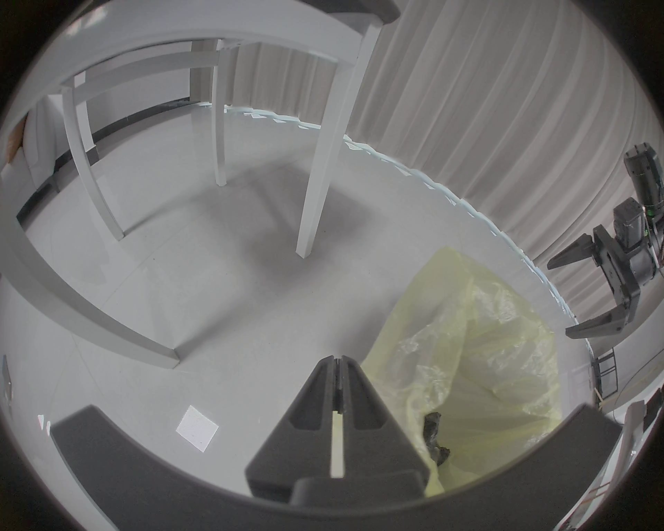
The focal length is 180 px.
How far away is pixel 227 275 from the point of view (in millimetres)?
329

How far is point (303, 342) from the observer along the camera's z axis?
0.988 ft

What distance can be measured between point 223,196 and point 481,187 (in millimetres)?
1356

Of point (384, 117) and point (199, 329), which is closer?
point (199, 329)

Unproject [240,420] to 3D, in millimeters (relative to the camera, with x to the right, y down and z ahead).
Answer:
(-140, 231, 199)

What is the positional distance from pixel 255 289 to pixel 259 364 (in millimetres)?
140

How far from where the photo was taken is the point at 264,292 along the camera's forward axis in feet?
1.09

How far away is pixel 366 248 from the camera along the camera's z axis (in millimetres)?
484

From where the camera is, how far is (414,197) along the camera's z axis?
0.80 metres

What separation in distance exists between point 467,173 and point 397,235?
836 millimetres

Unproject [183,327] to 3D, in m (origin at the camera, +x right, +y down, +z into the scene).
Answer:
(-0.262, 0.106, 0.247)

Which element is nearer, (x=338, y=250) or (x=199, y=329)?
(x=199, y=329)

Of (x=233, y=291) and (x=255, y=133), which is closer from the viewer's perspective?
(x=233, y=291)

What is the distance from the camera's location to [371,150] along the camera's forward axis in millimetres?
1039

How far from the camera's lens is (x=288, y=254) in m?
0.40

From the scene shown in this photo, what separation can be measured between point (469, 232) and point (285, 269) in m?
0.93

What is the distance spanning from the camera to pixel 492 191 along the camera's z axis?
0.85m

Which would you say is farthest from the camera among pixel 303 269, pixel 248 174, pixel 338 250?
pixel 248 174

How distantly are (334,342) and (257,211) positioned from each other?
382 mm

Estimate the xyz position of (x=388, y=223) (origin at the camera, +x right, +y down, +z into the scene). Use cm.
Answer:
(18.9, -14.7, 58.8)

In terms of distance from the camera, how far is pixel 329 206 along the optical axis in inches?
21.61

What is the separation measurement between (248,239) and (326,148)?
277 mm

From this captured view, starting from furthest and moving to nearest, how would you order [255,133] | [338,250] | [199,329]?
[255,133] → [338,250] → [199,329]
